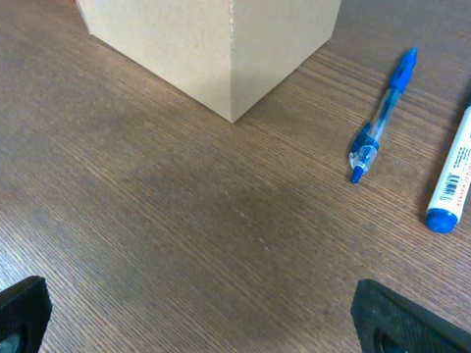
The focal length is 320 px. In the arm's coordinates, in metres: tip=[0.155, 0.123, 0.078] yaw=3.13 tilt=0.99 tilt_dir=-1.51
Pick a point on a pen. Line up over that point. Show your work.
Pen: pixel (365, 146)
Going straight down, the gripper lands at: (218, 328)
Error right in the picture ≈ 0.101 m
Error up in the picture ≈ 0.110 m
Picture right, in the arm's axes = (cos(yaw), sin(yaw)) = (cos(3.13), sin(3.13)) = (-1.000, 0.012)
Picture up, in the arm's axes = (-sin(yaw), cos(yaw)) = (-0.012, -1.000)
Move = error right × picture right + error up × picture up = 0.101 × (-1.000, 0.012) + 0.110 × (-0.012, -1.000) = (-0.102, -0.109) m
New position = tip + move = (0.155, 0.123) + (-0.102, -0.109) = (0.053, 0.014) m
Length of the move = √((-0.102)² + (-0.109)²) = 0.149 m
Lined up before moving (within 0.02 m)? 0.149 ≥ 0.02, so no
